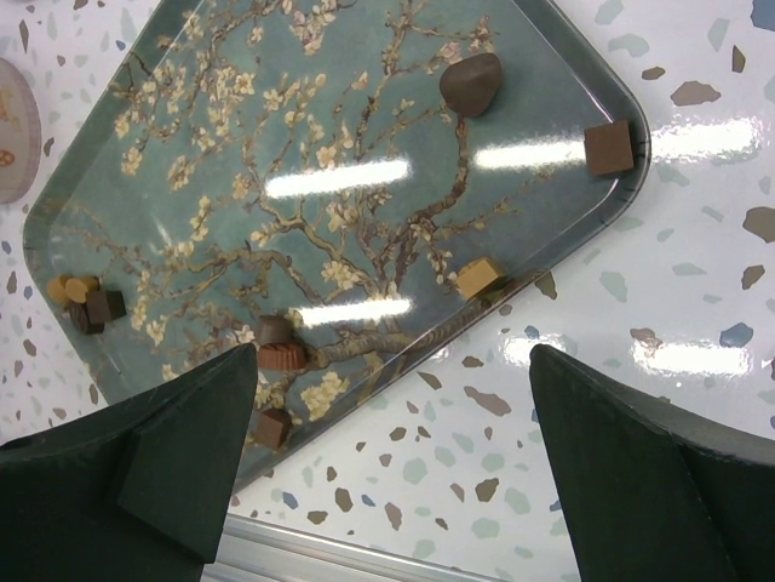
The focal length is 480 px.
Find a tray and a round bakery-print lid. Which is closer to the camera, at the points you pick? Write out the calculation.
Tray: at (270, 160), depth ≈ 32.6 cm
Round bakery-print lid: at (19, 121), depth ≈ 41.0 cm
Depths: 32.6 < 41.0
Closer to the camera: tray
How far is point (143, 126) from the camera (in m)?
0.369
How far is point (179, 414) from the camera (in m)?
0.097
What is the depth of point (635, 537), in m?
0.083
